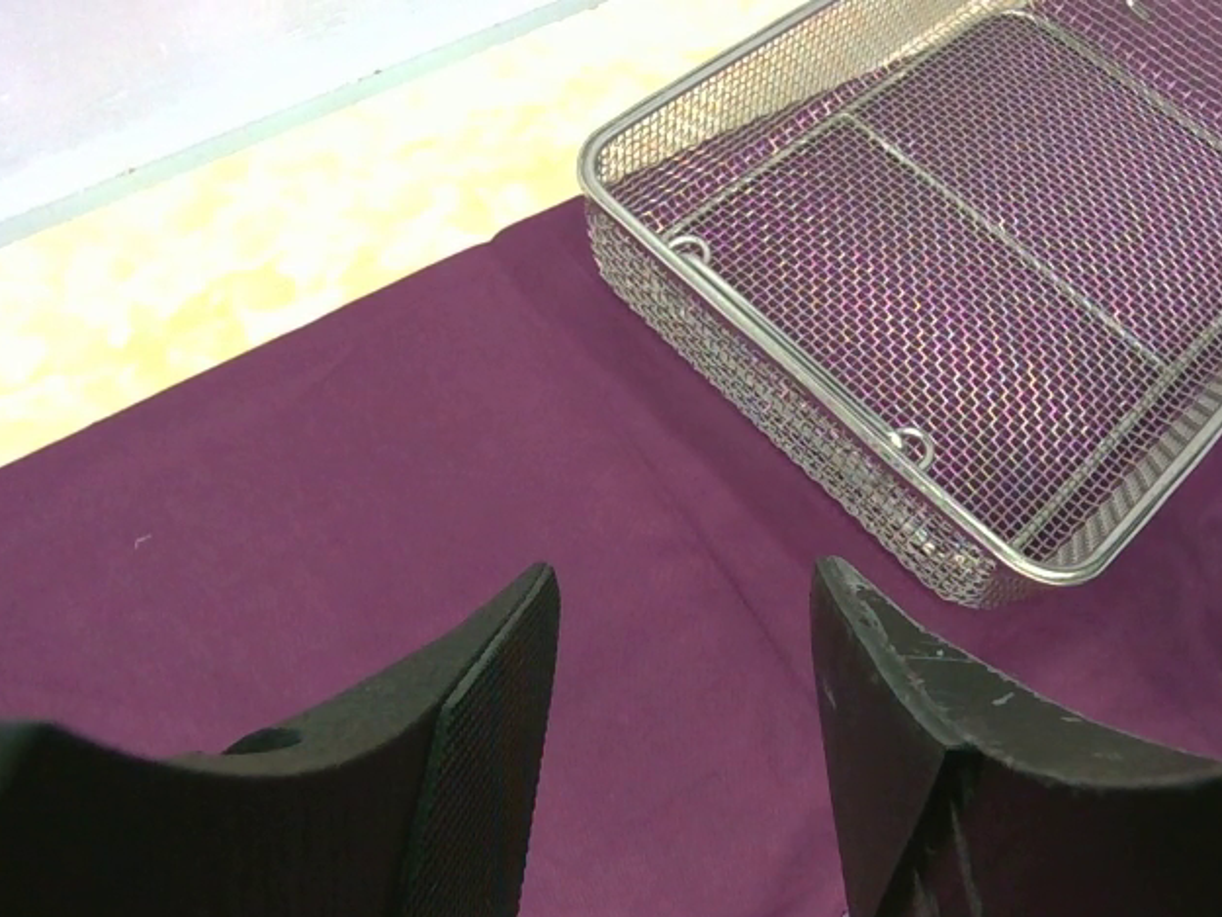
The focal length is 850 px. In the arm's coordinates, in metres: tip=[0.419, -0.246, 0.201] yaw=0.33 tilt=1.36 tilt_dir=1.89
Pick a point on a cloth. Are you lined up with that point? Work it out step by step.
Cloth: at (184, 571)
Where the gripper would land, going straight down: (653, 752)
Offset right in the picture ~ -0.179 m
Offset up in the picture ~ 0.061 m
Picture right, in the arm's axes = (cos(yaw), sin(yaw)) = (cos(0.33), sin(0.33)) = (0.946, 0.324)
Picture up, in the arm's axes = (-sin(yaw), cos(yaw)) = (-0.324, 0.946)
Move = offset right * picture right + offset up * picture up = -0.179 * (0.946, 0.324) + 0.061 * (-0.324, 0.946) = (-0.189, 0.000) m
Goal = tip + move = (0.419, -0.246) + (-0.189, 0.000) = (0.230, -0.246) m
Length of the move = sqrt((-0.189)**2 + 0.000**2) = 0.189 m
Lined up (within 0.02 m)? 0.189 >= 0.02, so no
